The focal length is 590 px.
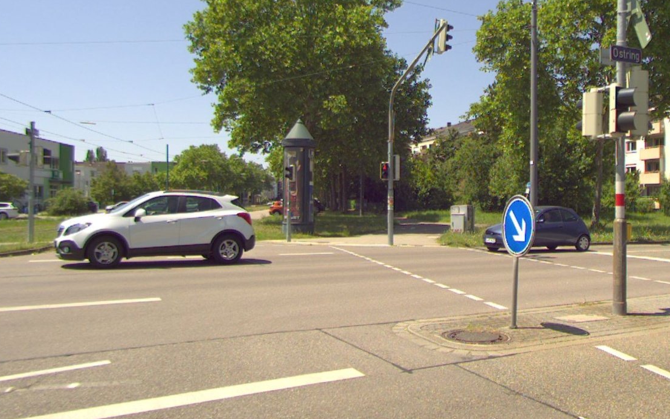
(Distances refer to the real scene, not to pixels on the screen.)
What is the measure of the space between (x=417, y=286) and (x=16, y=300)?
5.50m

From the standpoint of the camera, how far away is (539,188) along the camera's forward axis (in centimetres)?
4615

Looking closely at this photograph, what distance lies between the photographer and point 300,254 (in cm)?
1454

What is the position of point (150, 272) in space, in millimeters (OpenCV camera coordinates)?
(-3331, 1094, 11248)

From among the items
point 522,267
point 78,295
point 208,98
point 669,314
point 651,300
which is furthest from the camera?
point 208,98

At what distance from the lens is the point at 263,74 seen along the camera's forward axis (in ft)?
102

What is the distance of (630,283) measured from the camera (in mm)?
9002

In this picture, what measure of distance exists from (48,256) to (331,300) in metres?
9.01

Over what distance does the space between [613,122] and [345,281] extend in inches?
189

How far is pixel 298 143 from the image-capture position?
1121 inches

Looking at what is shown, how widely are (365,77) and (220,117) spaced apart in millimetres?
11500

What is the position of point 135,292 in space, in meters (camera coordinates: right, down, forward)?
(-2.85, 1.15, 8.96)

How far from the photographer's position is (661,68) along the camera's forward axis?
23047 mm

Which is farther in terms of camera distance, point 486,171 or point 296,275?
point 486,171

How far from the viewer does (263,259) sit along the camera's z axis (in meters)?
13.6

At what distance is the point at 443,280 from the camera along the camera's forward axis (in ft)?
31.4

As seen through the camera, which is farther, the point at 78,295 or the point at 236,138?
the point at 236,138

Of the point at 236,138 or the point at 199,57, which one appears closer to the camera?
the point at 199,57

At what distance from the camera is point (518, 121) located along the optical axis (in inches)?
1013

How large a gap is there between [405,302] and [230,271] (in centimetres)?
452

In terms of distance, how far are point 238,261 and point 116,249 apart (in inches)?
99.3

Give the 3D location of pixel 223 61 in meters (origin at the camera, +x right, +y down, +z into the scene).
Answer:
(-5.90, -7.65, 32.59)

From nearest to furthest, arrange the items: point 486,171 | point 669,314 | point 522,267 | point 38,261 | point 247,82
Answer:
point 669,314 → point 522,267 → point 38,261 → point 247,82 → point 486,171
